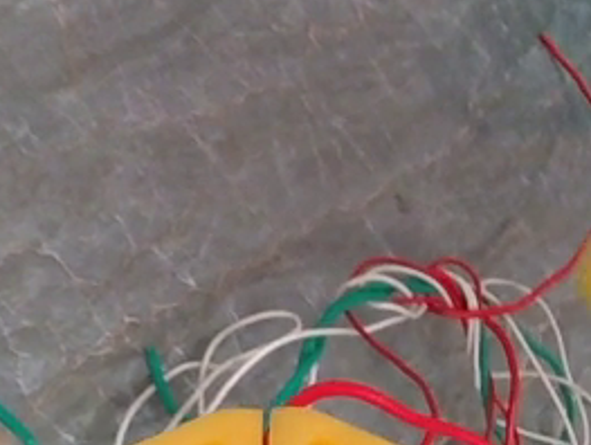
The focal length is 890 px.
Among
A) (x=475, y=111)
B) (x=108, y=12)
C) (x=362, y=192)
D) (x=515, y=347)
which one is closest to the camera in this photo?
(x=108, y=12)

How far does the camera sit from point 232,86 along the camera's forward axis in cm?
31.8

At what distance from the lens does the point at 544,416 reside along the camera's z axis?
0.368m

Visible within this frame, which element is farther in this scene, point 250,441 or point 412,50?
point 412,50

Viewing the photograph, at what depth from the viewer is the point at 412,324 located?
0.340m

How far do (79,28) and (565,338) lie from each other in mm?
241

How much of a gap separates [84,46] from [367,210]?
0.124 m

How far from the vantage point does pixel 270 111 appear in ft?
1.069

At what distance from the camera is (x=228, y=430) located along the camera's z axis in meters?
0.087

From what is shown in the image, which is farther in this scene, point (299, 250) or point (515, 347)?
point (515, 347)

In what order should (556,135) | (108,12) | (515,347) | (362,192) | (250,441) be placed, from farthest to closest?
1. (556,135)
2. (515,347)
3. (362,192)
4. (108,12)
5. (250,441)

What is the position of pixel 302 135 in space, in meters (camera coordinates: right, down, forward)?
(0.002, -0.033, 0.332)

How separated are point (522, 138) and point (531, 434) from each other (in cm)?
13.3

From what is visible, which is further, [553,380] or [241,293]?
[553,380]

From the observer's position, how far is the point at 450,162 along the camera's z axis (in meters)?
0.377

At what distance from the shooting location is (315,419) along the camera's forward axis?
3.58 inches

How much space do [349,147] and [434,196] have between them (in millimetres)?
46

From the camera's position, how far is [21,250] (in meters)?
0.256

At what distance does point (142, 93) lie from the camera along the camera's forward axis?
0.294m

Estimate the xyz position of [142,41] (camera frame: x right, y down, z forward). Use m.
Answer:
(-0.053, -0.063, 0.299)

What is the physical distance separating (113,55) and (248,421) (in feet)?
0.730

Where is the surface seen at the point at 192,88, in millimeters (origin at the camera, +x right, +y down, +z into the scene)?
(-36, -47, 307)

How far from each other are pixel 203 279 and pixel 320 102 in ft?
0.301
